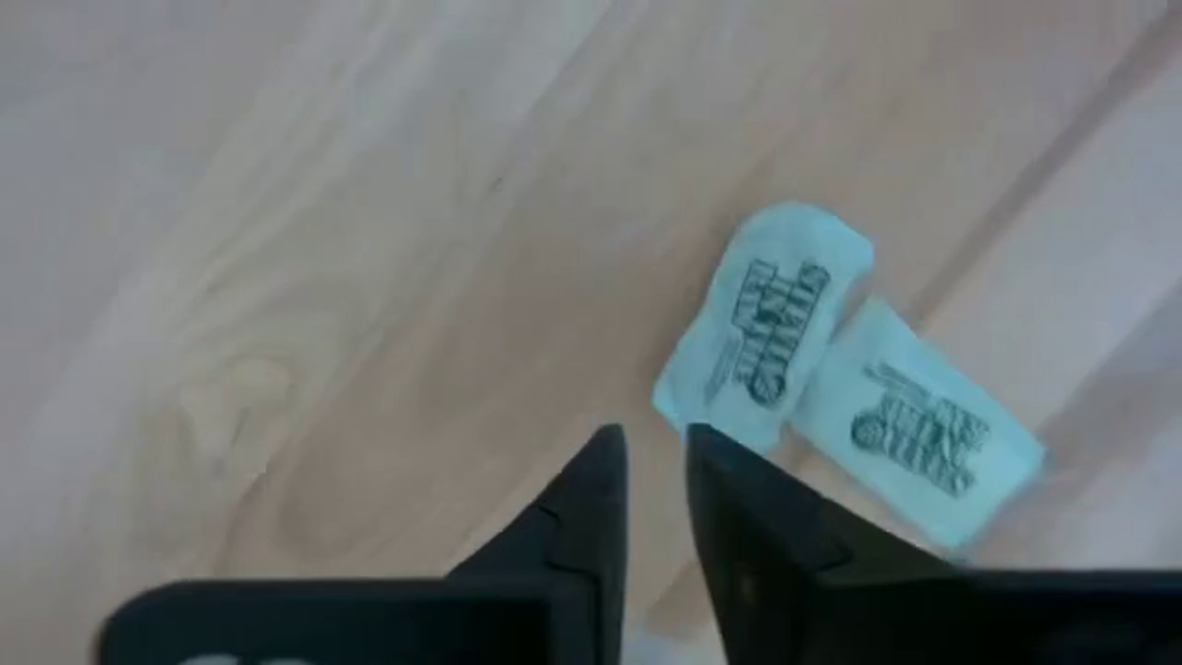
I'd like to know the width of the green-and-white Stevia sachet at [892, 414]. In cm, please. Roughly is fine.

My estimate is 3 cm.

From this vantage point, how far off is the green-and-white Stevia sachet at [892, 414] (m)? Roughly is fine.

About 0.14 m from the camera.

